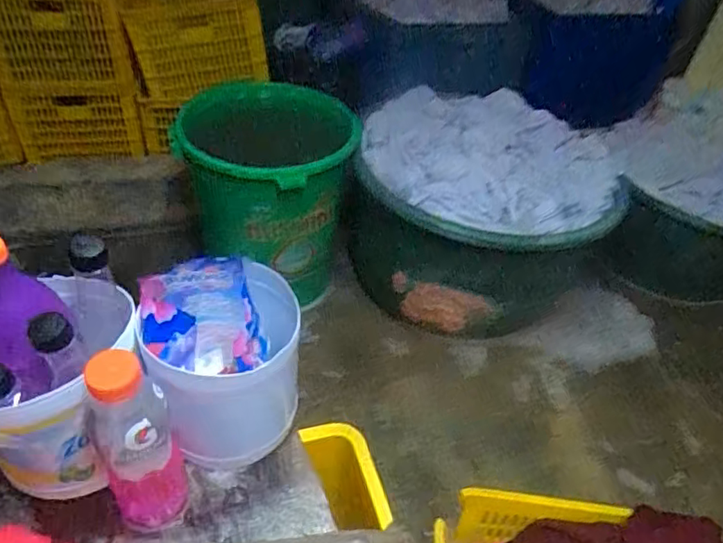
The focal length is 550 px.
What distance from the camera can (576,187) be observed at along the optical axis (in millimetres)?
1456

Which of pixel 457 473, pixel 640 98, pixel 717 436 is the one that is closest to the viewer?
pixel 457 473

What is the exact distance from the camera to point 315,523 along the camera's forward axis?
1.841 feet

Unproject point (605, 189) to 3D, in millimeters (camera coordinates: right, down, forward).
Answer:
(631, -211, 1424)

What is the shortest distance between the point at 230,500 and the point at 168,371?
0.591 feet

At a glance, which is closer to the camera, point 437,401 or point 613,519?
point 613,519

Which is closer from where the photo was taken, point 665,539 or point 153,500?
point 153,500

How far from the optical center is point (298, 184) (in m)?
1.308

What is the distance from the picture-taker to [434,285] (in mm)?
1458

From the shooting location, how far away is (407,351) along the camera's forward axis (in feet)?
5.065

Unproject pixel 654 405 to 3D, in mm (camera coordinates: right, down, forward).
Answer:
(808, 370, 1518)

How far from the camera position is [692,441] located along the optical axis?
4.718 feet

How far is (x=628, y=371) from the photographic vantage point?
5.196 feet

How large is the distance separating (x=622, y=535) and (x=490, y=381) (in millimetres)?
629

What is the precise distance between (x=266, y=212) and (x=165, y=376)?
37.22 inches

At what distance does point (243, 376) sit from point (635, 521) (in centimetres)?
79.9

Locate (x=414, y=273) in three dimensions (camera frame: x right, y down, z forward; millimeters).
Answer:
(141, 6, 1464)

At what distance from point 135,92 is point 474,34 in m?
1.119

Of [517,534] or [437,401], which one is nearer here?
[517,534]

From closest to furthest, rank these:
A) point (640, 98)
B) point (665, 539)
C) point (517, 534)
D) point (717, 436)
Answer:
point (665, 539)
point (517, 534)
point (717, 436)
point (640, 98)

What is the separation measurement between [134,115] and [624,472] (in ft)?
6.087

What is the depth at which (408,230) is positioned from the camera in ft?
4.595

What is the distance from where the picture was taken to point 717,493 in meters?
1.337
